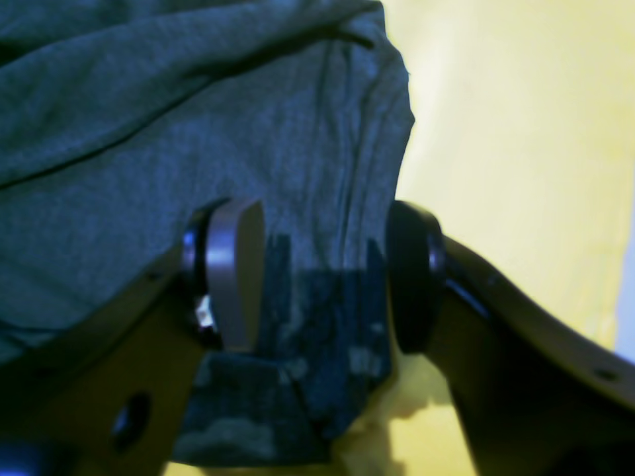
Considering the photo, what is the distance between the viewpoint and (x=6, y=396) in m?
0.048

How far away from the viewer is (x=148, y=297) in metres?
0.073

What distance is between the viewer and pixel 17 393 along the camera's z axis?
0.160 feet

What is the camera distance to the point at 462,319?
75 mm

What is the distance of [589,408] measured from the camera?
1.93 inches

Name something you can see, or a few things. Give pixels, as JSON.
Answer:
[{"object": "T-shirt", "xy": [95, 133]}]
